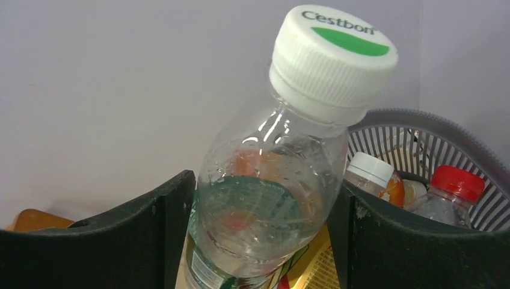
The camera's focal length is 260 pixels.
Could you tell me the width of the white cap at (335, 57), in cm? about 4.0 cm
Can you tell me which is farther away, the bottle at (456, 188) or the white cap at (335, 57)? the bottle
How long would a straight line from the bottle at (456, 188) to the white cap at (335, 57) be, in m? about 0.175 m
